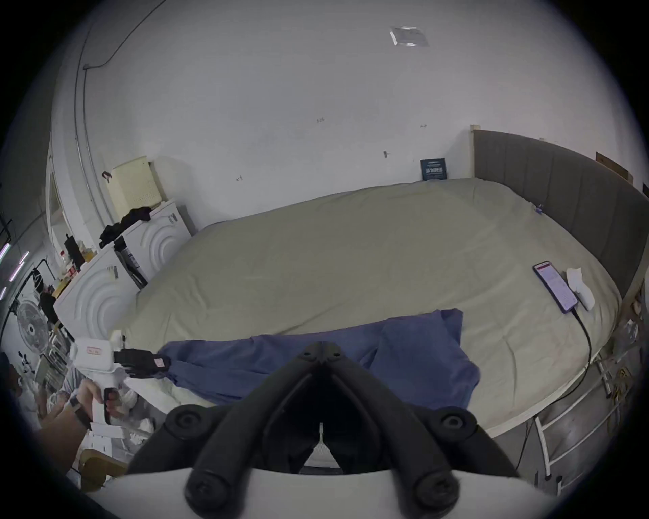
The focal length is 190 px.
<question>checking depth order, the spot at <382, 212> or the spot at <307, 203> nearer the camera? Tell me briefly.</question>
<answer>Going with the spot at <382, 212>.</answer>
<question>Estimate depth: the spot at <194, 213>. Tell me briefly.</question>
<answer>Close to 137.5 centimeters.</answer>
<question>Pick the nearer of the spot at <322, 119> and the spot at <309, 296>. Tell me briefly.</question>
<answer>the spot at <309, 296></answer>
